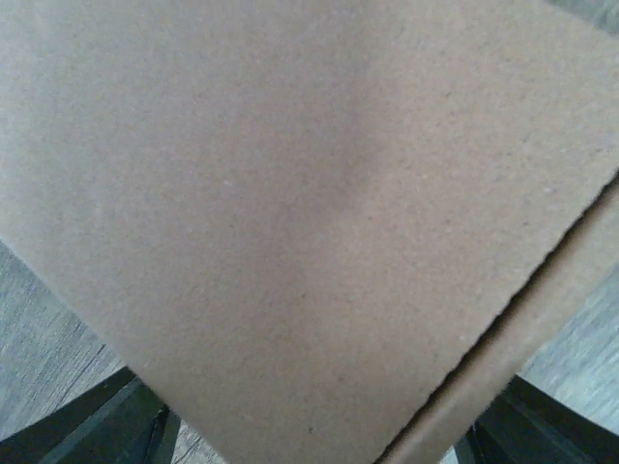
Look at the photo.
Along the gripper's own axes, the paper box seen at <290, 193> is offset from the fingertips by 0.00 metres to the left, 0.05 metres up and 0.02 metres back.
